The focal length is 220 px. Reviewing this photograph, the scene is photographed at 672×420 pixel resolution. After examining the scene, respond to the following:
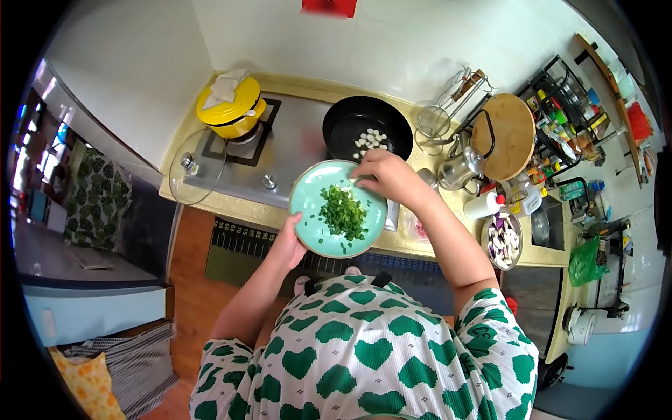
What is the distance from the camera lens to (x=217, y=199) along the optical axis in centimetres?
63.8

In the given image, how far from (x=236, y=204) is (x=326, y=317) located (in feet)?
1.63

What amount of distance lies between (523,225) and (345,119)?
989 millimetres

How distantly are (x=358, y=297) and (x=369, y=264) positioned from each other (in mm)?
1128

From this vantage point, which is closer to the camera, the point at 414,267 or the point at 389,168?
the point at 389,168

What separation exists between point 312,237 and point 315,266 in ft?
3.54

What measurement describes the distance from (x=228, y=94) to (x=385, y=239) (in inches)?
25.68

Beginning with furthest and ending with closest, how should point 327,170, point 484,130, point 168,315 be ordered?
point 168,315
point 484,130
point 327,170

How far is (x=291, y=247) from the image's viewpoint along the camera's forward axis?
39.8cm

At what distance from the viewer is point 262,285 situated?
1.214 feet

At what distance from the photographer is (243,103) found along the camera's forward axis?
524mm

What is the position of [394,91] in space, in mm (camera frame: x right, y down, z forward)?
(242, -504, 893)

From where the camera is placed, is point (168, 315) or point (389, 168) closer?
point (389, 168)

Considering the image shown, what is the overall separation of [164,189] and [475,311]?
967 mm

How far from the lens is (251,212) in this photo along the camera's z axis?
0.63 metres

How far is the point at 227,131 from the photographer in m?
0.59

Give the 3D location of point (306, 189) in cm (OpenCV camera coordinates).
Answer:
(-7.2, -2.3, 43.2)

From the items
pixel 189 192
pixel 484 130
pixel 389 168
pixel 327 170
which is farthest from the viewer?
pixel 484 130

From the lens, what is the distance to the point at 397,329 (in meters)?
0.24

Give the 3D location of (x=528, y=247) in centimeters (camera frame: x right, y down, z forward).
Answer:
(93.2, 23.8, 76.1)

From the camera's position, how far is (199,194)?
1.962 feet

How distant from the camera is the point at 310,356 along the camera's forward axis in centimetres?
20.8

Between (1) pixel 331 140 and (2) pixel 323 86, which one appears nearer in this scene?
(1) pixel 331 140
